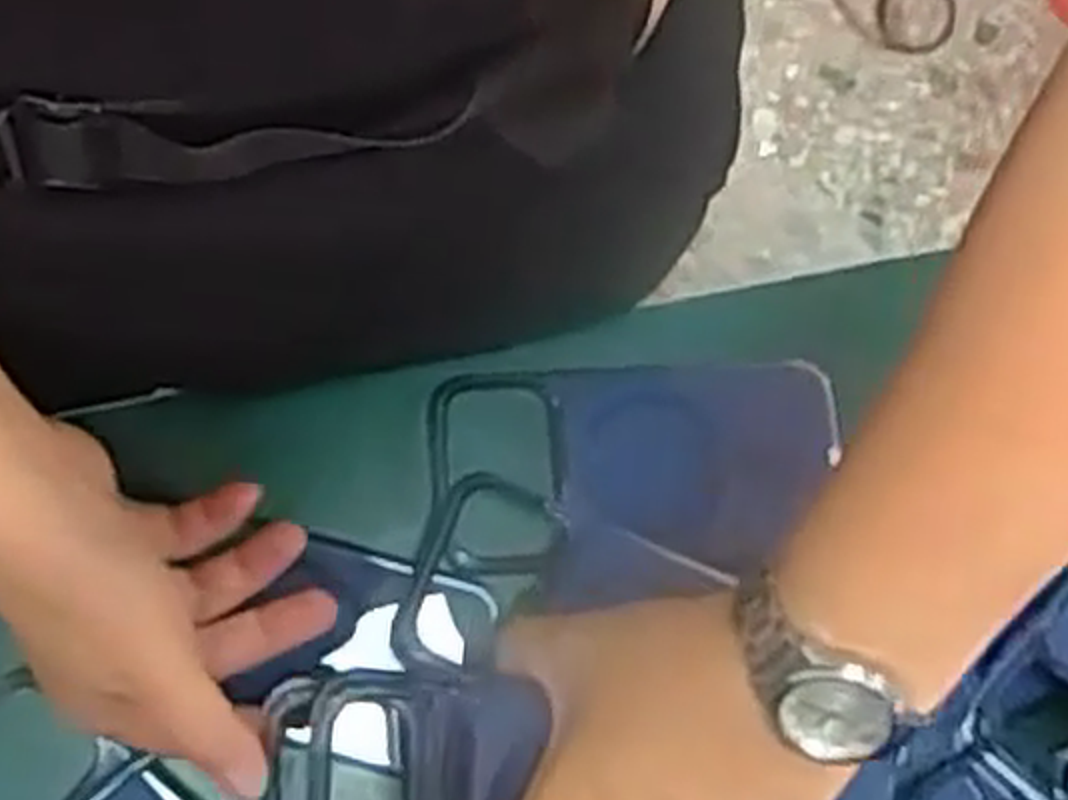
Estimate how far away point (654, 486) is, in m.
0.531
